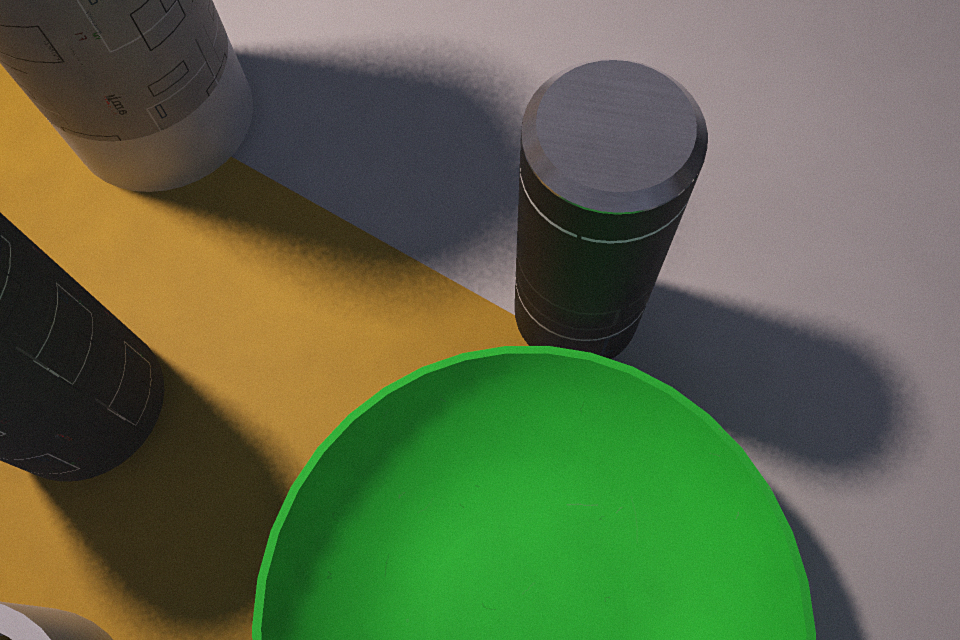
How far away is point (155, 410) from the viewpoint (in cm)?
32.7

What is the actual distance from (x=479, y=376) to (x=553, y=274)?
5.8cm

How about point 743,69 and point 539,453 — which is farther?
point 743,69

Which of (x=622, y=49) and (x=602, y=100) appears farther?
(x=622, y=49)

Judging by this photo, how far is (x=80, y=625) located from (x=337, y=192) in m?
0.206

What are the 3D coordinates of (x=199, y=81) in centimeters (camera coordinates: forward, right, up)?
(34.1, -11.8, 10.1)

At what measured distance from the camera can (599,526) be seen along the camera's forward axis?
31.1 cm

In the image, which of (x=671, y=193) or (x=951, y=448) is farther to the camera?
(x=951, y=448)

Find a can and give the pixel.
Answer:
(600, 200)

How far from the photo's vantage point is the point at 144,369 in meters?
0.317

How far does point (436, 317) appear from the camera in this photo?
1.153 feet

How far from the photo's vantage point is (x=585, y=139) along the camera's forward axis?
22.6 cm

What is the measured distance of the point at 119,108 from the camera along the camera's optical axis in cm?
32.6

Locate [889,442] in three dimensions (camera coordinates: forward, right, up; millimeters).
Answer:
(327, 165, -49)

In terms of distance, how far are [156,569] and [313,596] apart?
0.236ft

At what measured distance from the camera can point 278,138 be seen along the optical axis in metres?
0.392

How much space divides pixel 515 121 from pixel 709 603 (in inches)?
9.15

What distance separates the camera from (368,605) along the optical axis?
0.297 metres
